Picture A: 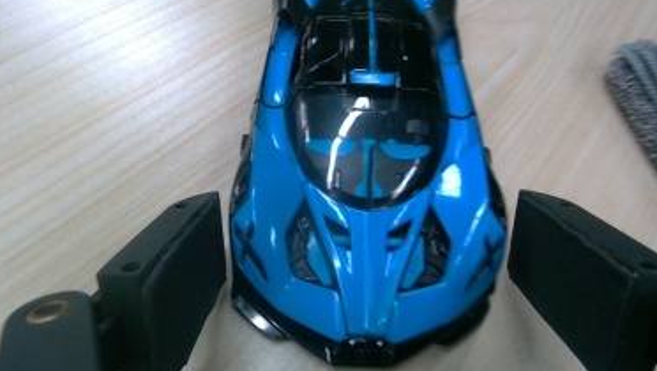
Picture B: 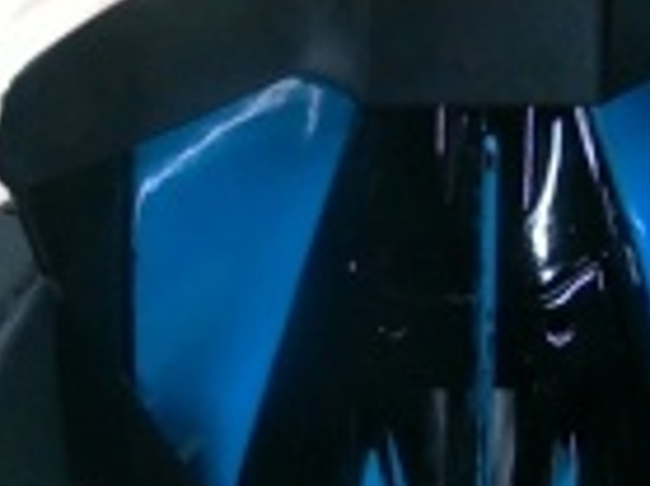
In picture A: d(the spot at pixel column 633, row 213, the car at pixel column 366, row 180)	10.0cm.
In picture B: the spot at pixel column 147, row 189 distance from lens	7.6cm.
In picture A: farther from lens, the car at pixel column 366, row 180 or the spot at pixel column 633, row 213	The spot at pixel column 633, row 213.
